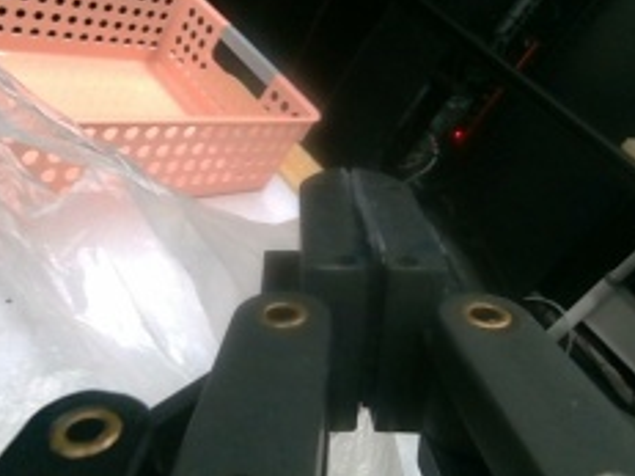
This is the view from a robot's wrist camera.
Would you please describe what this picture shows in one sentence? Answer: A closed black gripper points forward over a bright surface with clear plastic on it, with a pink perforated basket at the upper left and a dark area with a small red light on the right.
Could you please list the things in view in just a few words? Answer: Basket, clear plastic, black gripper, small red light.
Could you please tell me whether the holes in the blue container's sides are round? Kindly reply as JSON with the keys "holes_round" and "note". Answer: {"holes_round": true, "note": "The container with round holes in its sides is pink or peach, not blue."}
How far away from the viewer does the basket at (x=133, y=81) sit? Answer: Approx. 54.4 cm
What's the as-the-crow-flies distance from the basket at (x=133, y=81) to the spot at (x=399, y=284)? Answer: Approx. 52.3 cm
